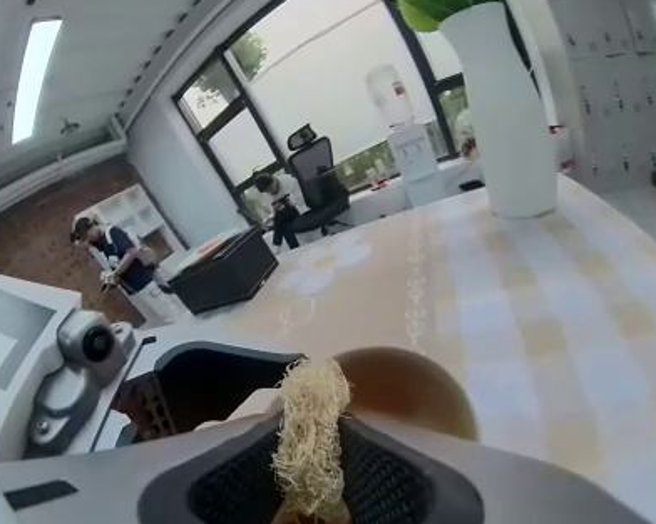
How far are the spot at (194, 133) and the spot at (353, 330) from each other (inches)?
It's about 143.9 inches.

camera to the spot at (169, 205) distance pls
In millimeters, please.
About 3332 millimeters from the camera.

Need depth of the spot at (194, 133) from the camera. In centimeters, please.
The spot at (194, 133) sits about 291.6 centimeters away.

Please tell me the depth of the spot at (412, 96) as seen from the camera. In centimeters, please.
215.6 centimeters, roughly.

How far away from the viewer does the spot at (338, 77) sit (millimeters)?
Roughly 2253 millimeters.

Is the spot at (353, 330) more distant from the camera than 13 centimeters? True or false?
True

